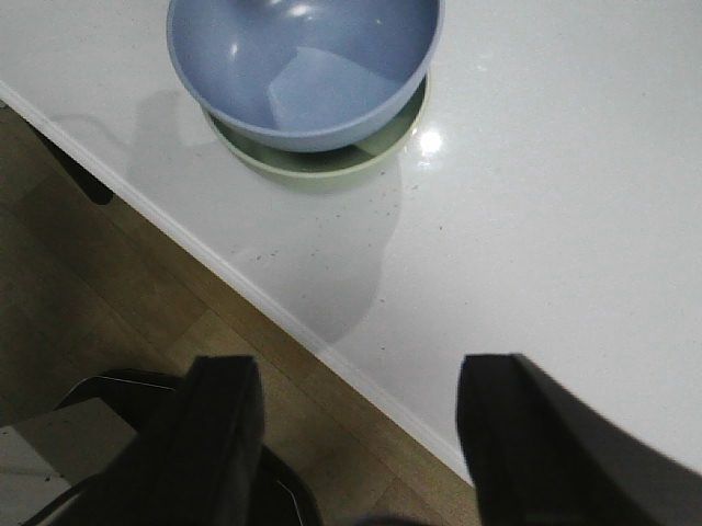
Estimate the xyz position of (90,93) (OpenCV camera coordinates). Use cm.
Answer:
(-17.9, -10.9, 37.9)

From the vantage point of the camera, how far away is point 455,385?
1.015ft

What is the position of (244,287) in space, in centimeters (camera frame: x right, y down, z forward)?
(-6.3, 2.3, 33.1)

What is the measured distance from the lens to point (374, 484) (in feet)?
3.382

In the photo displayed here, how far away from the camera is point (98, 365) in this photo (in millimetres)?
1111

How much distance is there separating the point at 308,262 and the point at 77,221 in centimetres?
106.4

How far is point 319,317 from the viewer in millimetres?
324

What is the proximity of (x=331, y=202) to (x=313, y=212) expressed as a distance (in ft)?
0.046

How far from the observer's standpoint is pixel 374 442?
1.057 meters

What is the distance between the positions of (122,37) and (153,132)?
85 mm

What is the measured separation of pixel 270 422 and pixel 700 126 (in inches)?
35.64

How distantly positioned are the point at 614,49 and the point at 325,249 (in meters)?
0.262

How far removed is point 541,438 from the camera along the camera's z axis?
8.7 cm

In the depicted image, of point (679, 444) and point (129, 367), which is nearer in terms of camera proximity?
point (679, 444)

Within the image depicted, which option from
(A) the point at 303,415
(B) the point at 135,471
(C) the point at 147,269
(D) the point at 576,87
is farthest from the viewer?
(C) the point at 147,269

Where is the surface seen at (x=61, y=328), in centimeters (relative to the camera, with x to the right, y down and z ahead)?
(-59.7, 16.3, 113.9)

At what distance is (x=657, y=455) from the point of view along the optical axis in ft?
0.254

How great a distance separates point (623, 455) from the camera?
0.250ft

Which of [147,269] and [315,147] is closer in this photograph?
[315,147]

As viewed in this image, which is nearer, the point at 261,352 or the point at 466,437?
the point at 466,437

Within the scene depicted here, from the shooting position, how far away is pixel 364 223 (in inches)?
13.61

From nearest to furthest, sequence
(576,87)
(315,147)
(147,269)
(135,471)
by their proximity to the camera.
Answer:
(135,471), (315,147), (576,87), (147,269)

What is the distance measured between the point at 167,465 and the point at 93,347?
1.169 metres
